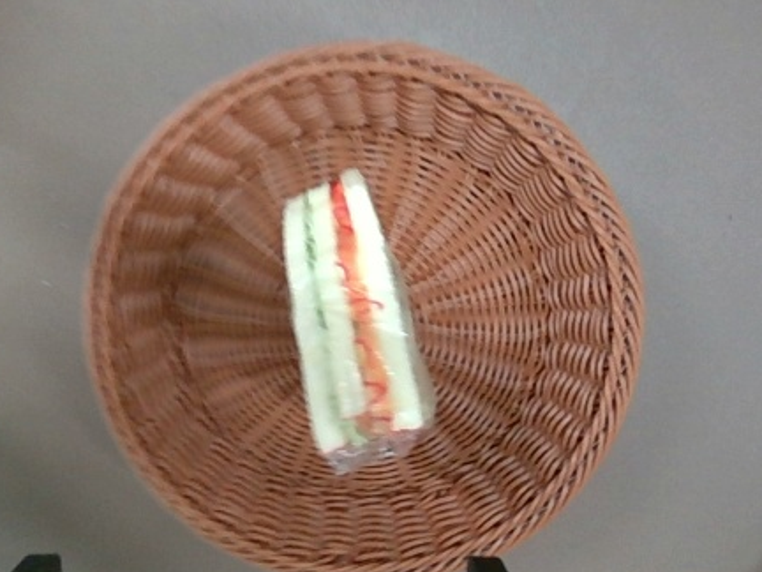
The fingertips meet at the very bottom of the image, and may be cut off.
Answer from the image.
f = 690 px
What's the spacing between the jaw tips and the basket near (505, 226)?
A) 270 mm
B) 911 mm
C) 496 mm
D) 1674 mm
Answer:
A)
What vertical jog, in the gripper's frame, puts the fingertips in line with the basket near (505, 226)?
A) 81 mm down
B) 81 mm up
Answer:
B)
